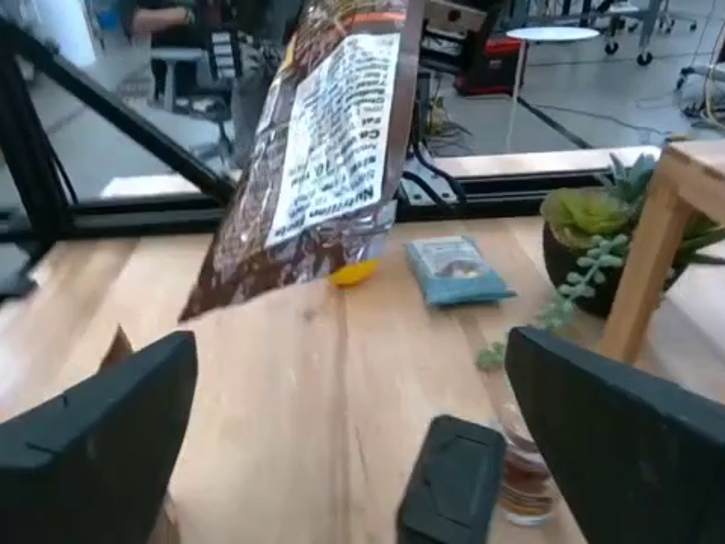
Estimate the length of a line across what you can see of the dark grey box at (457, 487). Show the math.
Physical size ≈ 3.2 cm
Edges: (411, 476), (498, 498)
Size in the image = √((498 − 411)² + (498 − 476)²) = 90 px
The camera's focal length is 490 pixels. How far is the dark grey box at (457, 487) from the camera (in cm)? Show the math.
Depth = focal length × physical size / size in the image = 490 × 3.2 / 90 = 17.4 cm
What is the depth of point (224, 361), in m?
0.367
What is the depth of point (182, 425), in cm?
9.6
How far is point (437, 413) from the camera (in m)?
0.313
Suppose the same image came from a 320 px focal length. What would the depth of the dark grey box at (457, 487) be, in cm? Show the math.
Depth = focal length × physical size / size in the image = 320 × 3.2 / 90 = 11.4 cm
